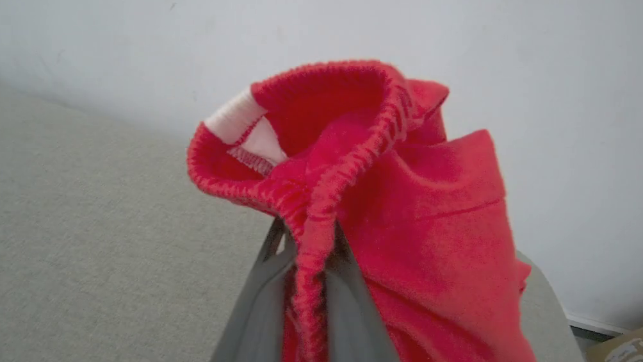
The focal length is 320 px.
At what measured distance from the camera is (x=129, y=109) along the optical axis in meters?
0.546

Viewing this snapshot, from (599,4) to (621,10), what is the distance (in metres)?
0.027

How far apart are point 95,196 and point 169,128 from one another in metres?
0.276

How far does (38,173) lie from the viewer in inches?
12.12

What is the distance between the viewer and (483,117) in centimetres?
46.3

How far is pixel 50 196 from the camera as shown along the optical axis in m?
0.292

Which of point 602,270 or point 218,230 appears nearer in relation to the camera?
point 218,230

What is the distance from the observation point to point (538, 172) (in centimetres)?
50.5

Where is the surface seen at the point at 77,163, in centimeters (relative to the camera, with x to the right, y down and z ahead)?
(-27.0, -2.0, 33.5)

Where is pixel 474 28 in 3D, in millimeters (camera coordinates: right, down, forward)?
(184, -184, 393)

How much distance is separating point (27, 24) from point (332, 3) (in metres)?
0.478

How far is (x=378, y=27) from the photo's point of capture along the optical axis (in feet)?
1.335

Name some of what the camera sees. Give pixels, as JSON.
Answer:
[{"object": "garment", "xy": [424, 198]}]

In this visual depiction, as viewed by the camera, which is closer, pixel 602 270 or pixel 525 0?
pixel 525 0

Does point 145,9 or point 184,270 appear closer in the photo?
point 184,270

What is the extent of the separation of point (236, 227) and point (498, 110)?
388mm

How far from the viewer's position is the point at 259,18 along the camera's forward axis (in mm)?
420

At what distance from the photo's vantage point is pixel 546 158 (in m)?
0.488
